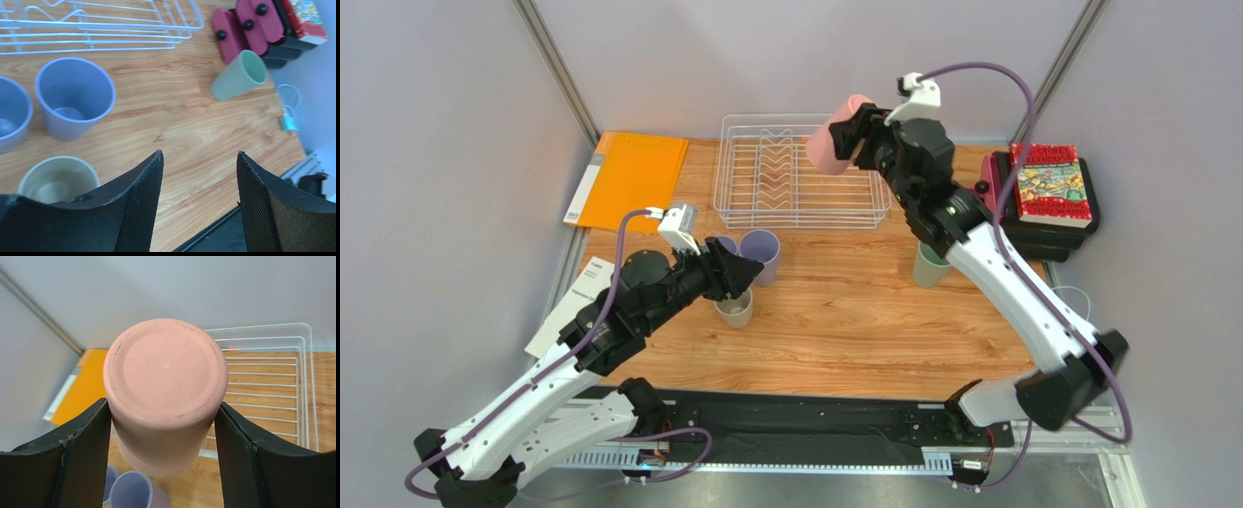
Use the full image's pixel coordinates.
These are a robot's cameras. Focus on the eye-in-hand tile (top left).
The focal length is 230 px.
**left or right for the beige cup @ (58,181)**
left

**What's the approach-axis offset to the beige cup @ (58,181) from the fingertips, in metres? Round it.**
0.07

